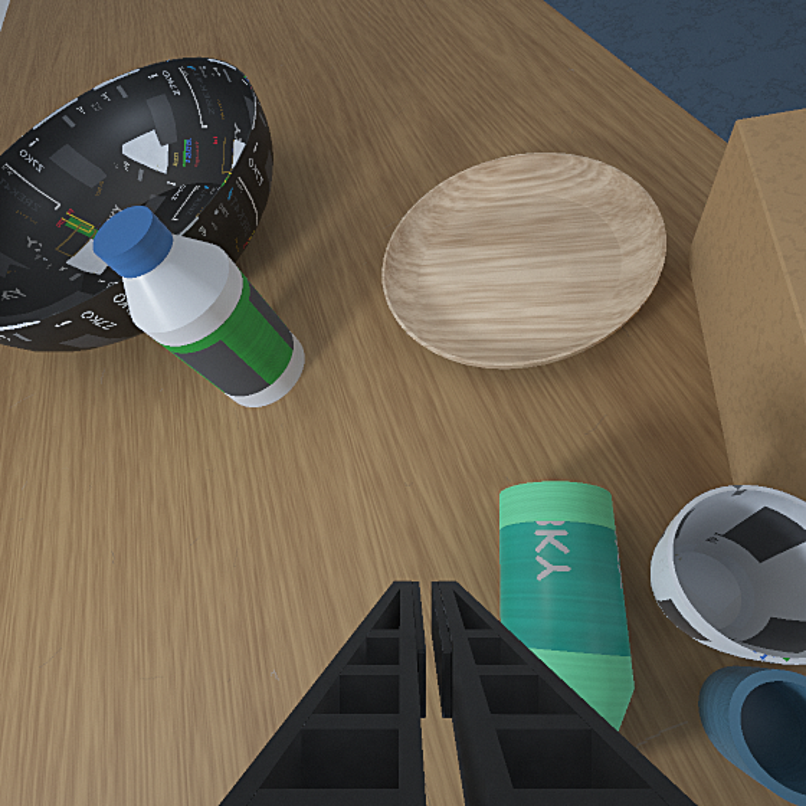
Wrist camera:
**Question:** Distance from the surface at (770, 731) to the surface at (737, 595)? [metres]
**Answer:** About 0.044m.

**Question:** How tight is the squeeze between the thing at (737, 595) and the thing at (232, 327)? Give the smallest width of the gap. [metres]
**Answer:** About 0.206m.

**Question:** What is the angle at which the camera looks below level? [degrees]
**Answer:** About 59°.

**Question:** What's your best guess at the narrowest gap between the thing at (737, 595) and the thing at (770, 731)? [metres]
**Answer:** About 0.004m.

